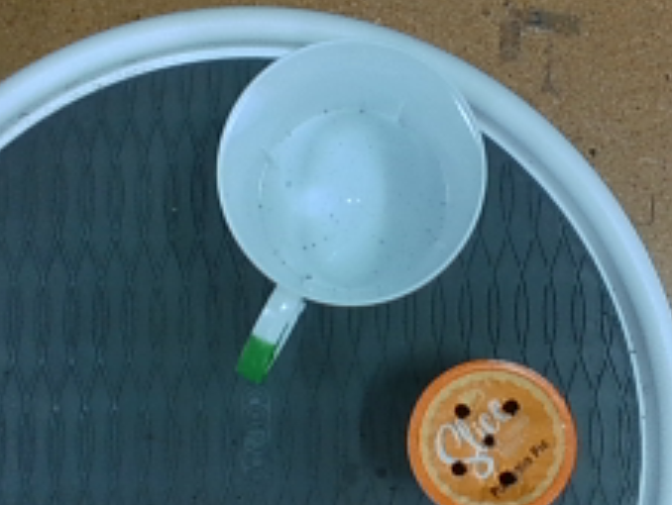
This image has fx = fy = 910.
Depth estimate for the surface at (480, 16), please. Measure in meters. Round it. It's about 0.51 m away.
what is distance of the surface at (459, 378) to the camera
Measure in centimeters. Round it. It's about 28 cm away.
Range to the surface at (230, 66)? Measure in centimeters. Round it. Maybe 33 cm.
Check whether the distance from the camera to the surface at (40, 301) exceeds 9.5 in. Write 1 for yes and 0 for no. 1
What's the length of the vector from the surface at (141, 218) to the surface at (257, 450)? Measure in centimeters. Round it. Roughly 9 cm in a straight line.
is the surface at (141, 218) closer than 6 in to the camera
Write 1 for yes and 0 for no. 0
